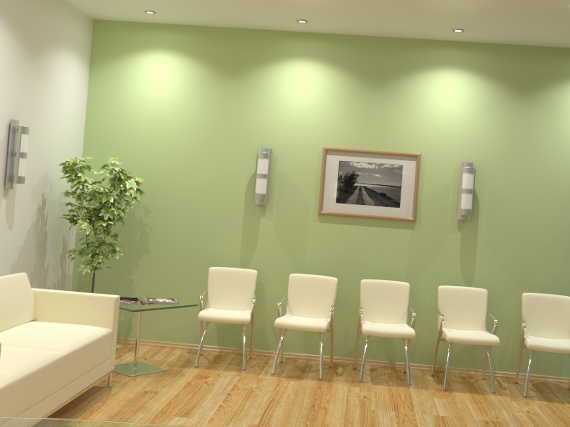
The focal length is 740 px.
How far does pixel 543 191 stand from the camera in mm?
7322

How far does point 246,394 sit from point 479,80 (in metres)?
3.82

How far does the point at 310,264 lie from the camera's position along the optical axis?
7603 mm

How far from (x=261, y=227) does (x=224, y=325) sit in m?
1.08

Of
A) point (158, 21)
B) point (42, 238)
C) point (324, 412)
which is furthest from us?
point (158, 21)

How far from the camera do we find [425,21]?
667cm

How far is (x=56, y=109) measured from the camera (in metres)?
7.11

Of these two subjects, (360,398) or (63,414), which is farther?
(360,398)

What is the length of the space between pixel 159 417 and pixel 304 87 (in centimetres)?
364

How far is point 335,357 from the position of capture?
7585 mm

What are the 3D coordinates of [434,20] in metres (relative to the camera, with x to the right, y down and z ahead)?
(1.36, -1.76, 6.62)

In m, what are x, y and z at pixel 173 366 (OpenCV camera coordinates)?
(-1.03, 1.41, 6.98)

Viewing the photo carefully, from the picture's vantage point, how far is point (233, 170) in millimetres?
7672

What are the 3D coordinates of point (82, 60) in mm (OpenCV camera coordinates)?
(-2071, -1568, 7608)

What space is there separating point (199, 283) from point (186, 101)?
1899 mm

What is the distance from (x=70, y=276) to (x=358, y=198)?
309 cm

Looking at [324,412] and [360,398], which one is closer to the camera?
[324,412]

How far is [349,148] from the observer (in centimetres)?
751

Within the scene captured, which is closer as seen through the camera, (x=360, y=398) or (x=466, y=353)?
(x=360, y=398)

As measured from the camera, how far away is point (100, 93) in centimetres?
781

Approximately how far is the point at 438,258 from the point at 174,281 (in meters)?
2.73

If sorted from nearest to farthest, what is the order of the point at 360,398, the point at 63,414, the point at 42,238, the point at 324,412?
the point at 63,414, the point at 324,412, the point at 360,398, the point at 42,238

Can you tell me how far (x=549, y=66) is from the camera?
729cm
